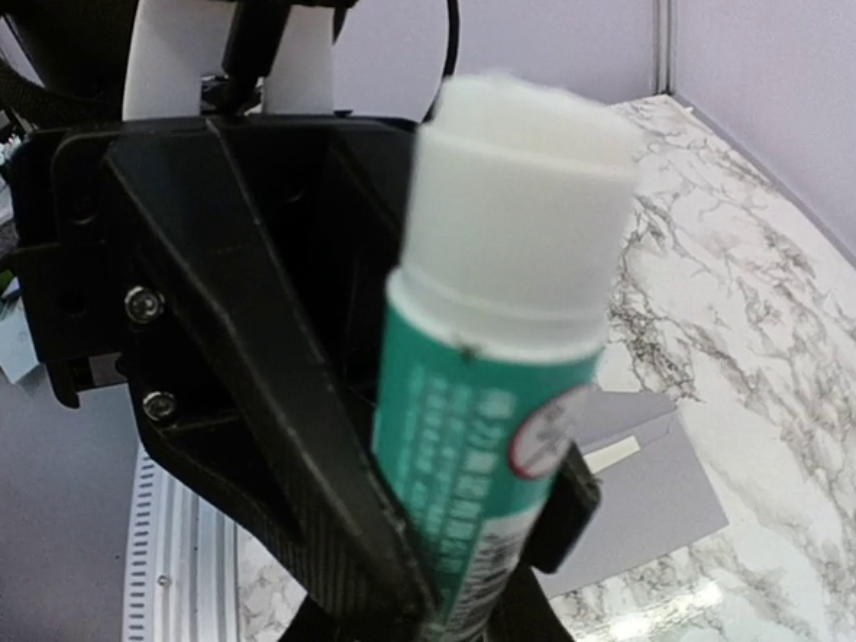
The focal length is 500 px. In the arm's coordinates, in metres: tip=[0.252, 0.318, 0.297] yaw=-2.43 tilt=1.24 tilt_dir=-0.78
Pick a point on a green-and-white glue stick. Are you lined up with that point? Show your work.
Green-and-white glue stick: pixel (525, 171)
Spot straight below the gripper: (407, 544)
Offset right in the picture ≈ 0.026 m
Offset up in the picture ≈ -0.001 m
Picture right, in the arm's axes = (cos(yaw), sin(yaw)) = (cos(-2.43), sin(-2.43)) = (-0.757, -0.653)
Picture up, in the arm's axes = (-sin(yaw), cos(yaw)) = (0.653, -0.757)
Move = offset right · picture right + offset up · picture up = 0.026 · (-0.757, -0.653) + (-0.001) · (0.653, -0.757) = (-0.020, -0.016) m
Target = tip + move = (0.252, 0.318) + (-0.020, -0.016) = (0.232, 0.302) m
Distance to move = √((-0.020)² + (-0.016)²) = 0.026 m
Lined up (within 0.02 m)? 0.026 ≥ 0.02, so no
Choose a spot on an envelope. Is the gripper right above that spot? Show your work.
Envelope: pixel (661, 505)
Spot straight below the gripper: (407, 544)
Offset right in the picture ≈ 0.143 m
Offset up in the picture ≈ 0.084 m
Picture right, in the arm's axes = (cos(yaw), sin(yaw)) = (cos(-2.43), sin(-2.43)) = (-0.757, -0.653)
Picture up, in the arm's axes = (-sin(yaw), cos(yaw)) = (0.653, -0.757)
Move = offset right · picture right + offset up · picture up = 0.143 · (-0.757, -0.653) + 0.084 · (0.653, -0.757) = (-0.053, -0.157) m
Target = tip + move = (0.252, 0.318) + (-0.053, -0.157) = (0.199, 0.161) m
Distance to move = √((-0.053)² + (-0.157)²) = 0.166 m
Lined up (within 0.02 m)? 0.166 ≥ 0.02, so no
